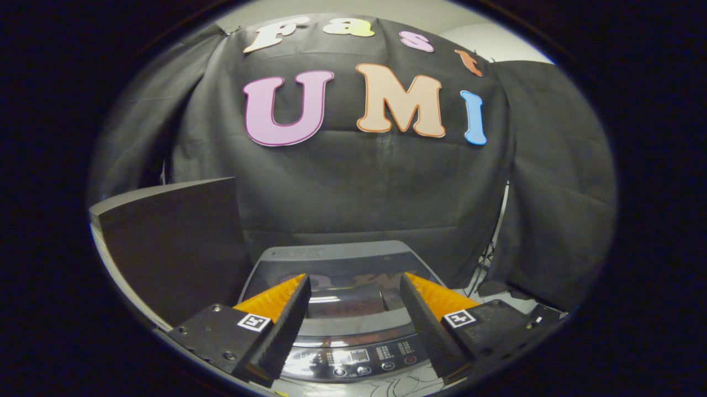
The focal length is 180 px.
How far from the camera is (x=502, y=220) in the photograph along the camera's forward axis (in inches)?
33.52

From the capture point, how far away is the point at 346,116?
1.637ft

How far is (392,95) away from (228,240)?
65.9 centimetres

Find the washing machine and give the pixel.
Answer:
[345, 275]

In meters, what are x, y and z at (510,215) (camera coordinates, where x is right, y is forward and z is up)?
(0.936, 0.802, -0.070)

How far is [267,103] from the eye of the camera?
0.444m

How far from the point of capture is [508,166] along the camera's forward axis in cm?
68.5

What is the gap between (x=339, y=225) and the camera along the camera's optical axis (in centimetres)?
58.9

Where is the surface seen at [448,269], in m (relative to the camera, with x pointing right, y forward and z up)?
(0.447, 0.753, -0.360)

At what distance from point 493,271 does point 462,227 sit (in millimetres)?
625

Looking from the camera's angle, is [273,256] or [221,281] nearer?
[221,281]

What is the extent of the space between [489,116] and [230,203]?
105.5cm

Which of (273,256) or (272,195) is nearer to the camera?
(273,256)

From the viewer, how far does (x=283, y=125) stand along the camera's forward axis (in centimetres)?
47.6

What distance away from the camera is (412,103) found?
512mm

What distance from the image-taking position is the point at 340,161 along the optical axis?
0.537 metres

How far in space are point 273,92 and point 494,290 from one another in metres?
1.709
